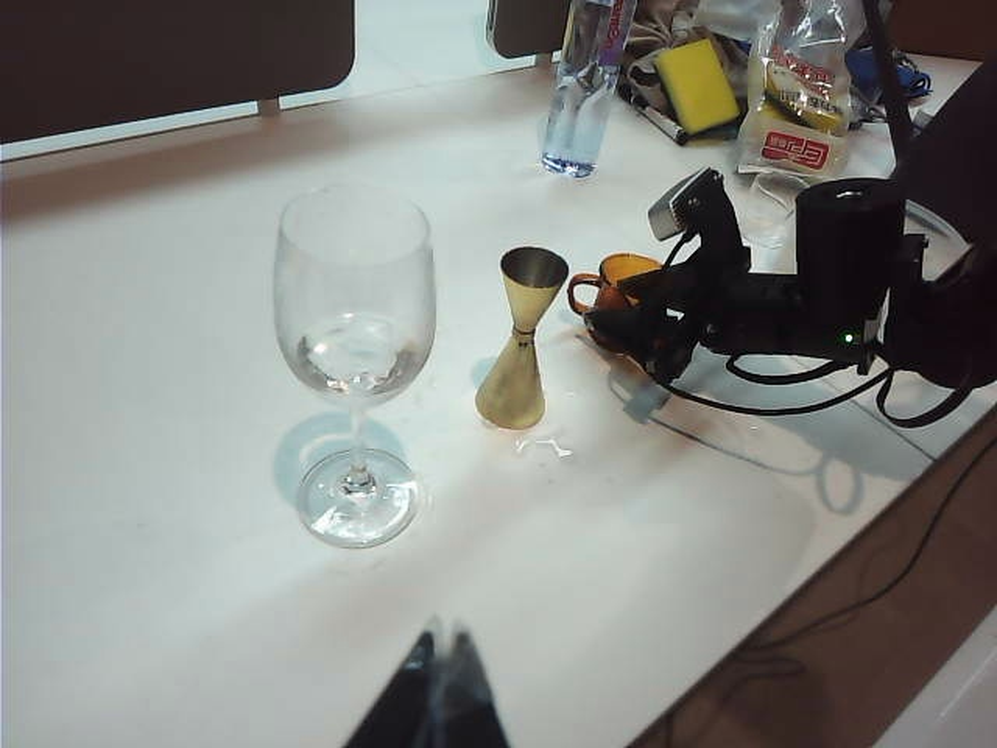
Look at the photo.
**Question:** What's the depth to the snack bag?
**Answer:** 78.7 cm

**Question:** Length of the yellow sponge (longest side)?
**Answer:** 10.3 cm

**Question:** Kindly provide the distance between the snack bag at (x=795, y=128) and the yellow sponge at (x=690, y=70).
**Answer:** 15.7 cm

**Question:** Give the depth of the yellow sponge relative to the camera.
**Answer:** 86.5 cm

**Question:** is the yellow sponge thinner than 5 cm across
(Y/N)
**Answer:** N

